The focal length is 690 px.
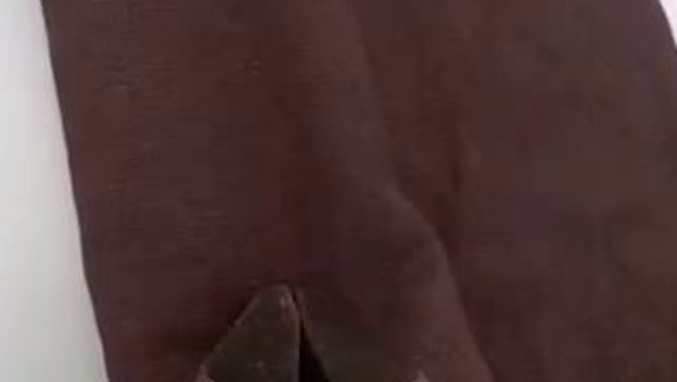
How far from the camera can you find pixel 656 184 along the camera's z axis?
149mm

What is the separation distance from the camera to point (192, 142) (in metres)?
0.127

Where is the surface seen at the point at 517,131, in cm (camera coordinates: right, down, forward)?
(3.5, -1.2, 14.7)

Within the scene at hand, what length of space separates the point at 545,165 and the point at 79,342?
0.097 meters

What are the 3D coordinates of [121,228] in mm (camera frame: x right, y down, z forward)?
(-40, 7, 121)

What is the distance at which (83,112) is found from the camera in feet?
0.408

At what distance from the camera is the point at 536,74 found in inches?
5.93

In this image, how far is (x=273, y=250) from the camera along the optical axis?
12.5 cm

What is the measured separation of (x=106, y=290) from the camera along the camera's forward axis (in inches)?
4.67

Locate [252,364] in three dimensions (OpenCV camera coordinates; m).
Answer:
(-0.010, 0.019, 0.077)

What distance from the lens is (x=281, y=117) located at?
5.20 inches

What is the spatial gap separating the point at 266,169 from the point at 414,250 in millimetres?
31

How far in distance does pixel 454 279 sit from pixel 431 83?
40mm

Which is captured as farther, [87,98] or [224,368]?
[87,98]

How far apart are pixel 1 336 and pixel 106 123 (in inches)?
1.74

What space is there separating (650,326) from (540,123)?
0.043 metres

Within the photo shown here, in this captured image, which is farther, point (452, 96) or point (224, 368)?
point (452, 96)

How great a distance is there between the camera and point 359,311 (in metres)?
0.126

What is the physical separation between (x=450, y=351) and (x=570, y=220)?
0.037 meters

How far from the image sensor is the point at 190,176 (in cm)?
12.5
